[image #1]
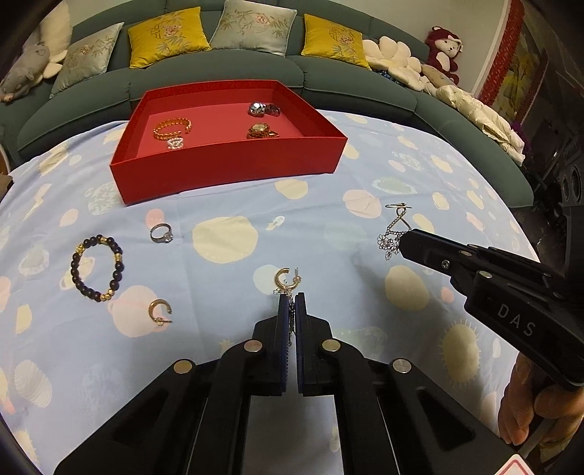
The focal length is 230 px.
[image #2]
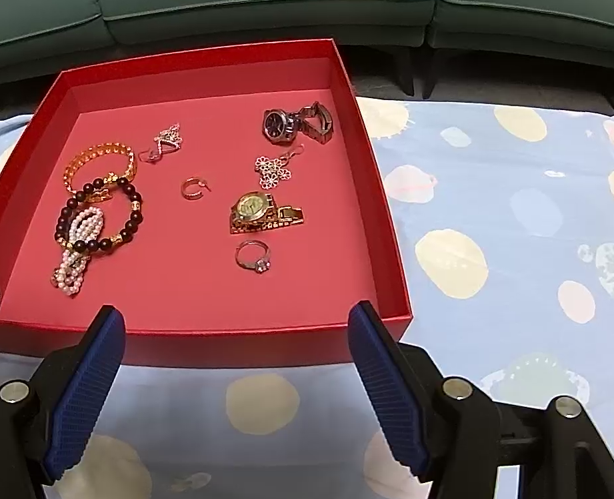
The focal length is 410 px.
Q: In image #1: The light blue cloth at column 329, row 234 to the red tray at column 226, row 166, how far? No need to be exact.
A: Somewhere around 0.11 m.
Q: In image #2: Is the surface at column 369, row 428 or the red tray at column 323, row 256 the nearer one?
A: The surface at column 369, row 428 is the nearer one.
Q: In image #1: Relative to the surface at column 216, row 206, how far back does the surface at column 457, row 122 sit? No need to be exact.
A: It's 0.60 m deeper.
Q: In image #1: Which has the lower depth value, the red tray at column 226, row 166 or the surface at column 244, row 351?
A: The surface at column 244, row 351, I think.
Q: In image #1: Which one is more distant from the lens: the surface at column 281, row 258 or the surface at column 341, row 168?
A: The surface at column 341, row 168, I'd say.
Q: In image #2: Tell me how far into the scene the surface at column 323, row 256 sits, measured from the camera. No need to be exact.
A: That's 0.24 m.
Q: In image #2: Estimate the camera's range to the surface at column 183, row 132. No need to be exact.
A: Maybe 0.30 m.
